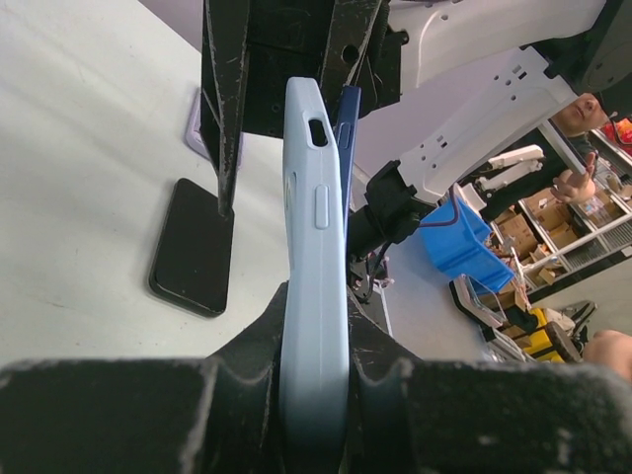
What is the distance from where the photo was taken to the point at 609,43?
14.22 inches

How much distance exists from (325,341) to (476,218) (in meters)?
0.97

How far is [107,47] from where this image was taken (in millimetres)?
440

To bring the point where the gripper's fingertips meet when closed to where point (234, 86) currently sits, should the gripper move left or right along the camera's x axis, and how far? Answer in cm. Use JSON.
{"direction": "left", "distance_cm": 3.8}

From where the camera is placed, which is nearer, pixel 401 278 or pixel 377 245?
pixel 377 245

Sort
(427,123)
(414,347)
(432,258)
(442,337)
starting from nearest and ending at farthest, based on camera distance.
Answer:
1. (414,347)
2. (442,337)
3. (427,123)
4. (432,258)

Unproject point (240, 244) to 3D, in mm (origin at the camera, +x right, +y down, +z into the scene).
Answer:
(-86, 5, 422)

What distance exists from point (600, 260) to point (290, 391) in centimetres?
471.9

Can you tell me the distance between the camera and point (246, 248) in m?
0.42

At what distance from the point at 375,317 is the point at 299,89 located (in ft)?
1.43

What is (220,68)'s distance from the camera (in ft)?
0.59

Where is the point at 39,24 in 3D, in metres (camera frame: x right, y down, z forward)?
(-0.279, -0.215, 0.382)

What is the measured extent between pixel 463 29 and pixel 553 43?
0.12m

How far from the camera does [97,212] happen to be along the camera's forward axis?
0.31 meters

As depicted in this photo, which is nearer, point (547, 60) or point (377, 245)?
point (547, 60)

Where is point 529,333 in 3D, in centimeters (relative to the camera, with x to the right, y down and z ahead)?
(209.9, 93.2, 382.2)

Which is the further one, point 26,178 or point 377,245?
point 377,245

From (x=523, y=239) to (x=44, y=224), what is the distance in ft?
15.17

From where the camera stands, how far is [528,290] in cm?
422.0

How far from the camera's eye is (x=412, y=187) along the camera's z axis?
0.50m

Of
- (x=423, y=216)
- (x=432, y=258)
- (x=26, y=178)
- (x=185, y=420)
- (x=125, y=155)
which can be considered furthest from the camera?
(x=432, y=258)

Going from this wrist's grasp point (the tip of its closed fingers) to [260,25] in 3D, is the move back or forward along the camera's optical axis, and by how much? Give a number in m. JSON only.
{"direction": "forward", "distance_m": 0.043}

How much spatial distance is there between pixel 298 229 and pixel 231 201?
9.2cm

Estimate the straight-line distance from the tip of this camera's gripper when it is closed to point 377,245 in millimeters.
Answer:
419

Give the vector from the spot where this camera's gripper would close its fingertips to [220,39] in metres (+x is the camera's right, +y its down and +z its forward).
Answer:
(-0.044, -0.110, 0.027)

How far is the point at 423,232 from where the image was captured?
36.13 inches

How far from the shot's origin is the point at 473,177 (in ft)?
5.00
